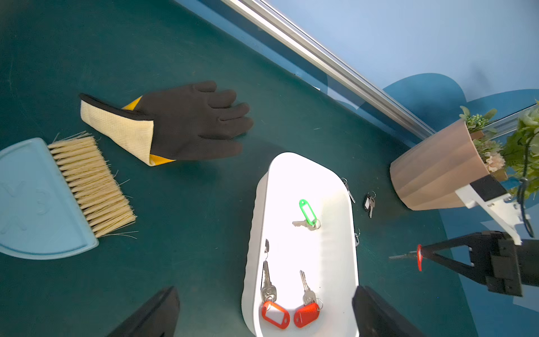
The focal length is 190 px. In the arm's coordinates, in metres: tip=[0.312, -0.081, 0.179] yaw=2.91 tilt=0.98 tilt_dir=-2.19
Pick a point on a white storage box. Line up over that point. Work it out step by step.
White storage box: pixel (319, 252)
Where the gripper would land: (199, 275)
Gap right in the image ≈ 0.184 m
Gap up in the image ≈ 0.029 m
Image right, in the arm's axes = (cos(yaw), sin(yaw)) = (cos(2.91), sin(2.91)) = (-0.973, 0.230)
Image up, in the arm's axes = (-sin(yaw), cos(yaw)) = (-0.230, -0.973)
Move = gap right · image right + gap up · image up = 0.184 · (-0.973, 0.230) + 0.029 · (-0.230, -0.973) = (-0.186, 0.014) m
New position = tip + move = (0.312, -0.081) + (-0.186, 0.014) = (0.126, -0.067) m
Length of the move = √((-0.186)² + 0.014²) = 0.187 m
Already lined up (within 0.02 m)? 0.187 ≥ 0.02, so no
